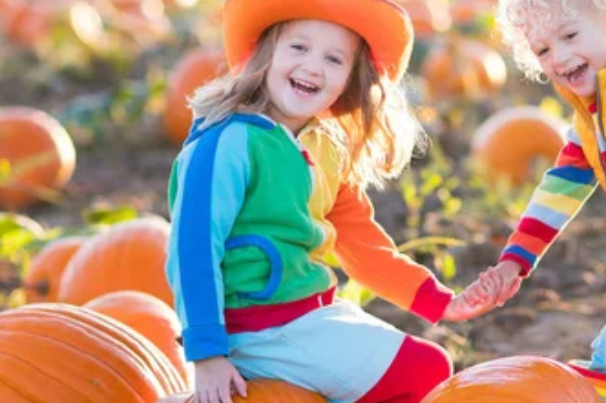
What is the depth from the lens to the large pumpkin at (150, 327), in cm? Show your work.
Edges: (87, 302), (190, 379)
True span parallel to the image plane ≈ 38.8 cm
Span in pixels = √((190 − 87)² + (379 − 302)²) = 129 px
Focal length ≈ 1520 px
Depth = focal length × true span / span in pixels = 1520 × 38.8 / 129 = 457.2 cm
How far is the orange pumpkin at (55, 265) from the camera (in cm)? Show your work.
Edges: (66, 237), (33, 302)
True span parallel to the image plane ≈ 27.2 cm
Span in pixels = √((66 − 33)² + (302 − 237)²) = 73 px
Depth = focal length × true span / span in pixels = 1520 × 27.2 / 73 = 566.4 cm
